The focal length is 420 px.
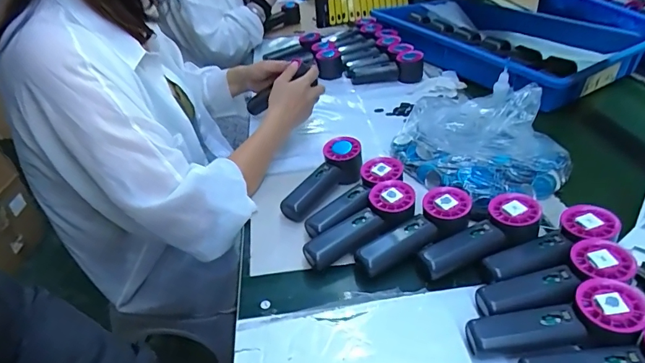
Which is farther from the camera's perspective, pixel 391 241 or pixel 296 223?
pixel 296 223

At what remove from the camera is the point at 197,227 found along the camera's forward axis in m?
0.567

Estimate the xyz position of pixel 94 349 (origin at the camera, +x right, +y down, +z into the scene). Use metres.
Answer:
(-0.183, 0.135, 0.338)

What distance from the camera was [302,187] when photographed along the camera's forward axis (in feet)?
1.955

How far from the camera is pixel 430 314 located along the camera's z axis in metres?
0.452

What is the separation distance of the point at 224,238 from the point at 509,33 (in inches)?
40.07

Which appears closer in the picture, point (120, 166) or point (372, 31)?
point (120, 166)

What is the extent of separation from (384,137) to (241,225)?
313 millimetres

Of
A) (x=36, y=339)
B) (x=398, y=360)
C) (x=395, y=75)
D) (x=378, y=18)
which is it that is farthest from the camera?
(x=378, y=18)

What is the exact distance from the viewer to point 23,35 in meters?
0.484

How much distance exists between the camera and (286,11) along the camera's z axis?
1395mm

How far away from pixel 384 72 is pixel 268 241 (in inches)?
21.31

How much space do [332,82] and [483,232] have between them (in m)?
0.590

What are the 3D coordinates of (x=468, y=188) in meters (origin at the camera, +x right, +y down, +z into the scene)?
(0.199, 0.009, 0.574)

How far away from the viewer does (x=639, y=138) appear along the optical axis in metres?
0.831

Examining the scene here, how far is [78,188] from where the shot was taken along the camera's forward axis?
0.563 meters

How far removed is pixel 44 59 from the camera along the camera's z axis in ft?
1.575

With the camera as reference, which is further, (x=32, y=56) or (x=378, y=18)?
(x=378, y=18)

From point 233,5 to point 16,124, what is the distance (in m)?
0.729

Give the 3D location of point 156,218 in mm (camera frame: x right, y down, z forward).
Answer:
(-217, 49, 550)

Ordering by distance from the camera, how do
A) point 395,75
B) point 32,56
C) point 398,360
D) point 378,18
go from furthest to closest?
point 378,18 > point 395,75 > point 32,56 > point 398,360

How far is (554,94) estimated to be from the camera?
79.1cm

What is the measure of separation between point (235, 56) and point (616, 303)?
1053mm
